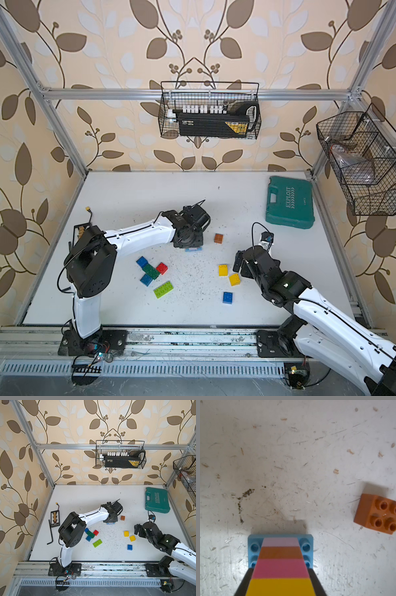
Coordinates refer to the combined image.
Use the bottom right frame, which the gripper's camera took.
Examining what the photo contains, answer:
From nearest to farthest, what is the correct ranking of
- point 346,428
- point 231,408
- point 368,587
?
point 231,408
point 346,428
point 368,587

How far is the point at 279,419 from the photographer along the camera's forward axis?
130mm

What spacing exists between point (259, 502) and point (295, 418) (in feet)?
0.283

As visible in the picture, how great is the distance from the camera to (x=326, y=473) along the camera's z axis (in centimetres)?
14.5

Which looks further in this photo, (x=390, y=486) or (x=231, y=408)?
(x=390, y=486)

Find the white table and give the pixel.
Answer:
(276, 432)

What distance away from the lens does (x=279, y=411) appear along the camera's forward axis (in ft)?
0.425

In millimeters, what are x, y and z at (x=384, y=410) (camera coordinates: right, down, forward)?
(87, -85, 153)

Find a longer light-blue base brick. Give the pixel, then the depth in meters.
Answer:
[306,546], 0.134 meters

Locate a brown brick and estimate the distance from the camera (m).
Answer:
[378, 513], 0.140 m

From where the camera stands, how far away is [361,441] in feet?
0.493

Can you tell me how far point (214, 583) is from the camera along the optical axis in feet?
0.423

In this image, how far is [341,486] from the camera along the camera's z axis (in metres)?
0.150

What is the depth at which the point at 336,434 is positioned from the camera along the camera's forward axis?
143mm

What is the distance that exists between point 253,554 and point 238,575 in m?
0.036

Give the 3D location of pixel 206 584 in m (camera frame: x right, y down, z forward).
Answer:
(-0.096, 0.085, 0.127)

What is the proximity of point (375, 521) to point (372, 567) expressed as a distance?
66 mm

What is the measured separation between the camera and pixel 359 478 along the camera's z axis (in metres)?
0.153

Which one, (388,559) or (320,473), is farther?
(388,559)

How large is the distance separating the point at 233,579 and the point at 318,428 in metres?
0.170
